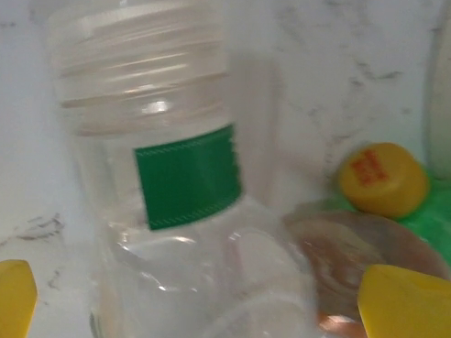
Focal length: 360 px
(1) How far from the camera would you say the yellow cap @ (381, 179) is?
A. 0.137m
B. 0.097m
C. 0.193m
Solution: A
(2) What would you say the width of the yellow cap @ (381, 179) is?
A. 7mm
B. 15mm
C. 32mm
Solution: C
